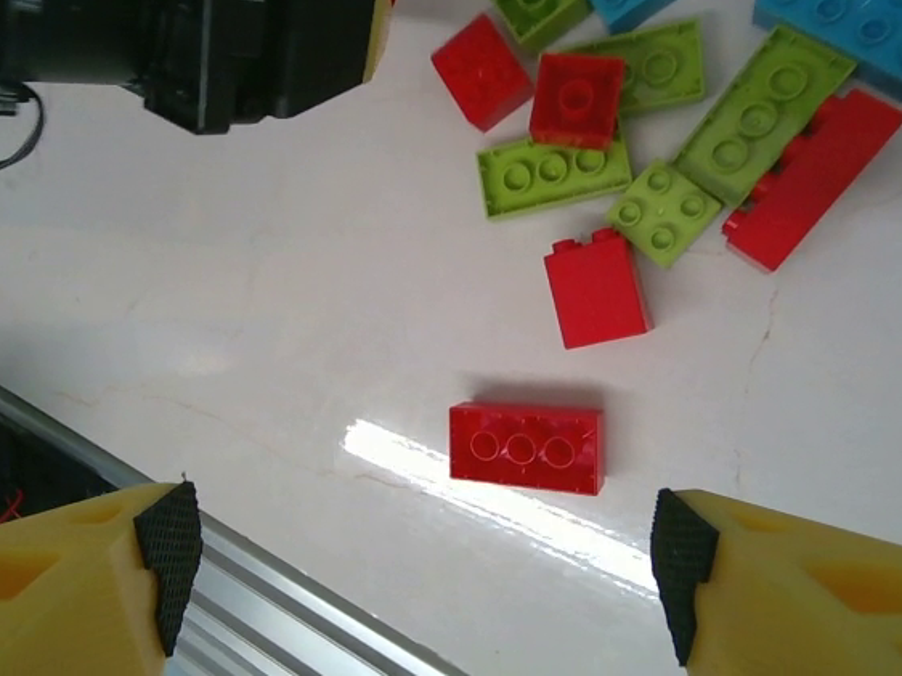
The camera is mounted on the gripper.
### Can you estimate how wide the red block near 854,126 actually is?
About 2.3 cm.

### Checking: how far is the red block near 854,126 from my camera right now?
About 20.8 cm.

